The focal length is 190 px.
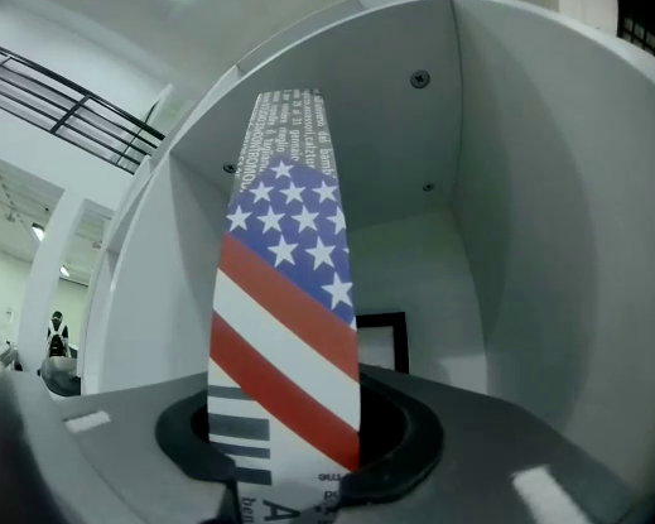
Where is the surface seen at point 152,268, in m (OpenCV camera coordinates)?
(-0.138, 0.005, 0.114)

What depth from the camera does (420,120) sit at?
0.138m

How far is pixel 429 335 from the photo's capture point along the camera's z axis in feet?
0.676

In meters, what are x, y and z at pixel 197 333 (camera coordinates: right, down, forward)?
(-0.114, 0.065, 0.140)

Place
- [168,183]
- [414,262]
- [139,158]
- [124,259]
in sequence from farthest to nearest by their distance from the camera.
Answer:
[139,158] → [414,262] → [168,183] → [124,259]

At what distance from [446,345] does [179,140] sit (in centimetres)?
35.2

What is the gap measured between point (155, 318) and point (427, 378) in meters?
0.275

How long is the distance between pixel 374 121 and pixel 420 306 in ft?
0.663

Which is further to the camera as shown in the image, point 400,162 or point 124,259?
point 400,162

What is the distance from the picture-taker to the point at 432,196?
0.226 m

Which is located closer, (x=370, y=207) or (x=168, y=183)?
(x=168, y=183)

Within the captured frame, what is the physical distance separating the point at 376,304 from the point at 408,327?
47 millimetres

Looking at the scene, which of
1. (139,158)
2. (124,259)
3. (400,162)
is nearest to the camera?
(124,259)

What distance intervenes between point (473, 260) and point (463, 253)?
21 mm

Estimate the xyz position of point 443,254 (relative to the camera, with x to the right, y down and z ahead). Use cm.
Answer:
(14.9, -0.9, 23.0)

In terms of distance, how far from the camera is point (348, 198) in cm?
22.7

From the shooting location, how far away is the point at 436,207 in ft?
0.802

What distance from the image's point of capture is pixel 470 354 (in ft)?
0.596

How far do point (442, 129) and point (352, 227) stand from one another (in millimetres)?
170

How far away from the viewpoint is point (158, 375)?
3.91 inches

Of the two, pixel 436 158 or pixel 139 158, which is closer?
pixel 436 158

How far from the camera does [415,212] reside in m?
0.254

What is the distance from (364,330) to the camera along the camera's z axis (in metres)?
0.229
